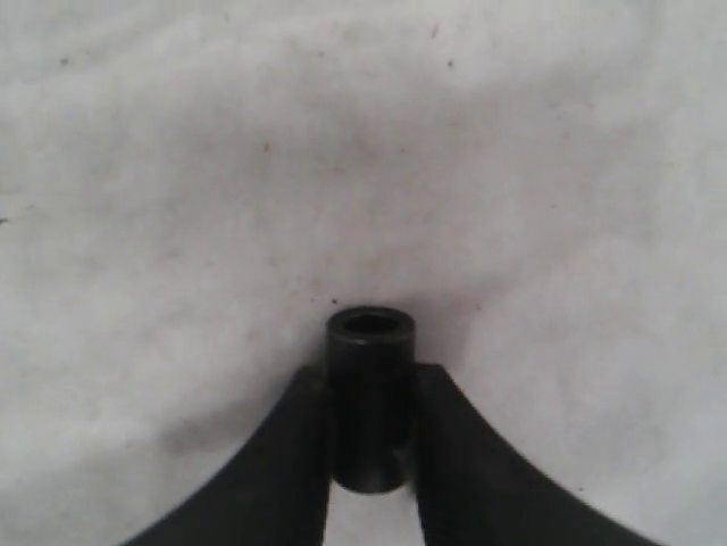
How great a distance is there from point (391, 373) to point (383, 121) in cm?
4.9

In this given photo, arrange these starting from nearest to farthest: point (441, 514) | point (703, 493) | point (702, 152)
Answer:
point (441, 514)
point (702, 152)
point (703, 493)

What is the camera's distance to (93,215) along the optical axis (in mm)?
101

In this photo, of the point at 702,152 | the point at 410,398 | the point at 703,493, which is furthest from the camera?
the point at 703,493

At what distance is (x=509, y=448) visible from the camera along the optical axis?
8.3 cm

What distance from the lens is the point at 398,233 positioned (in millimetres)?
120

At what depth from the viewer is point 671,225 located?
5.62 inches

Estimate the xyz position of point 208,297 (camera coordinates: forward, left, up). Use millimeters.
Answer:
(111, 31, -10)

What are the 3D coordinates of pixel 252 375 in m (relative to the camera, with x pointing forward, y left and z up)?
(0.119, 0.024, -0.027)

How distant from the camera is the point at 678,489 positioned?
0.566 ft

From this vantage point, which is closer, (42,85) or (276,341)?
(42,85)

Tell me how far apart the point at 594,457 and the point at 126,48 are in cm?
15.2

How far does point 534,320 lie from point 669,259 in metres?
0.04

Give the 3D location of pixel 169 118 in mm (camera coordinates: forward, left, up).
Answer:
(100, 35, 23)

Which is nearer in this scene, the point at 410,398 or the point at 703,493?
the point at 410,398

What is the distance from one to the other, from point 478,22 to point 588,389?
0.10 metres

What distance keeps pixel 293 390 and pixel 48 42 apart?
7.1cm

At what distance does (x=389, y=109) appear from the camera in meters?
0.11

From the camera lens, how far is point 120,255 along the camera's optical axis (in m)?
0.10

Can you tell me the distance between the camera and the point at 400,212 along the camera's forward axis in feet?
0.39

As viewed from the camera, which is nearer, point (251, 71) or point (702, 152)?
point (251, 71)

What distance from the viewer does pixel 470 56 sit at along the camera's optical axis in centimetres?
11.4
